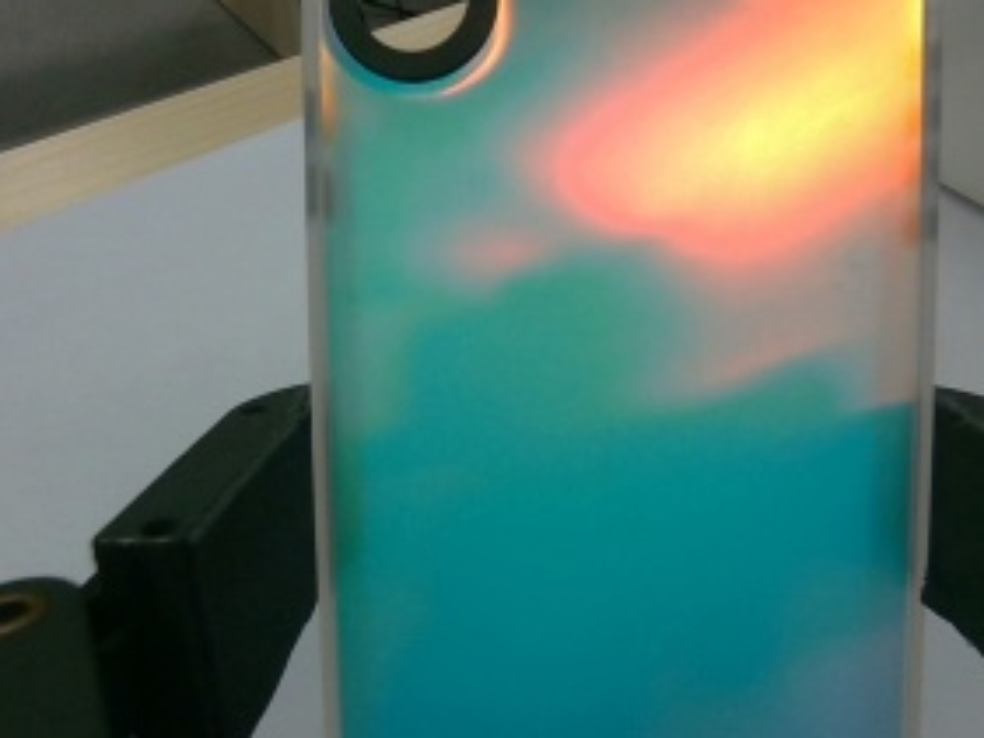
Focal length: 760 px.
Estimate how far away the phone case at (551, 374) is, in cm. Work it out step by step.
Actual size ≈ 6.1 cm
Edge pixels: (316, 374), (926, 374)
Size in the image = 926 - 316 = 610 px
Depth = focal length × actual size / size in the image = 760 × 6.1 / 610 = 7.6 cm
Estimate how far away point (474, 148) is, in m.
0.074
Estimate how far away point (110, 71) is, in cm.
168.4
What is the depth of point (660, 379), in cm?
7.5
